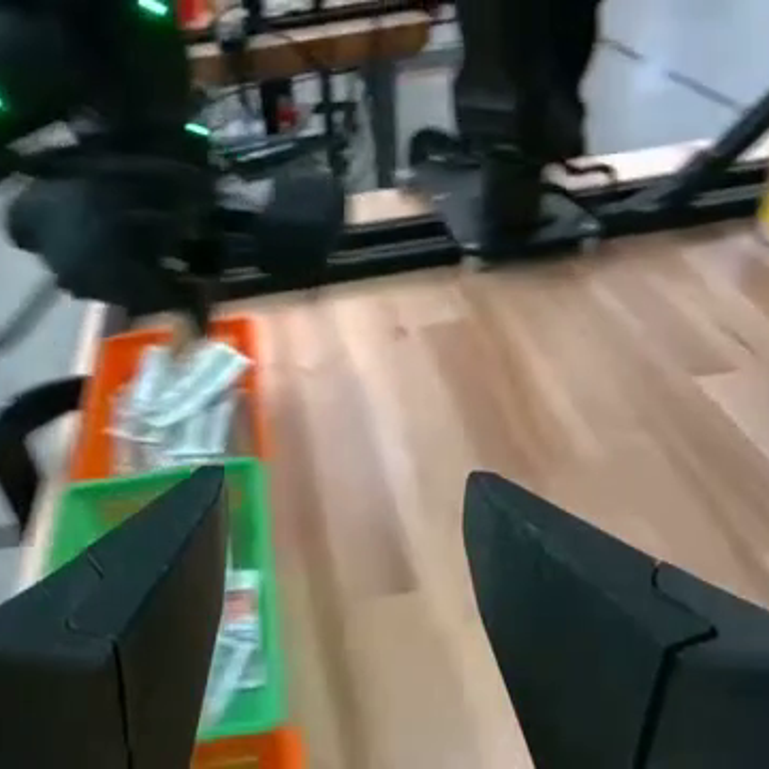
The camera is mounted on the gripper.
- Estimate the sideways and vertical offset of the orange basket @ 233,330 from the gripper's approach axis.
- Left: 5.7 centimeters / down: 7.3 centimeters
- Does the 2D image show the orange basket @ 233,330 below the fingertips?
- No
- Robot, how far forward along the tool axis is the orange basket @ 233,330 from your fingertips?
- 38.4 centimeters
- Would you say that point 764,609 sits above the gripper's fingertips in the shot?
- No
